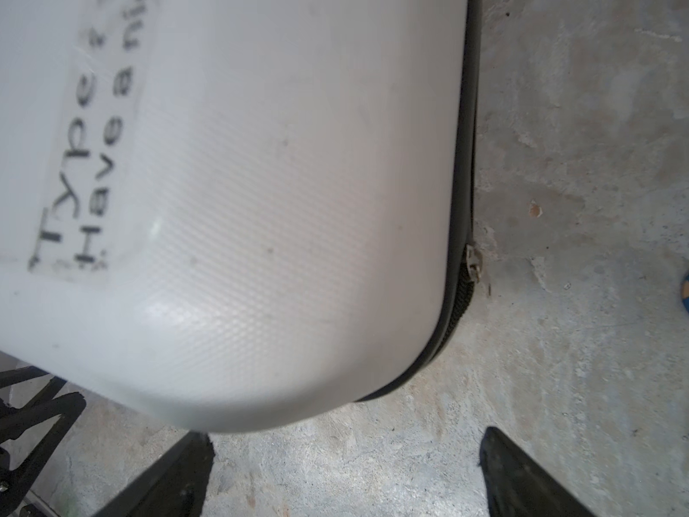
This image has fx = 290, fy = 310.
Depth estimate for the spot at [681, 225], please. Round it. Estimated at 18 cm.
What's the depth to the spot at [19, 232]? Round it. 7 cm, roughly.
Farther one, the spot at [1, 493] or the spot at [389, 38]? The spot at [1, 493].
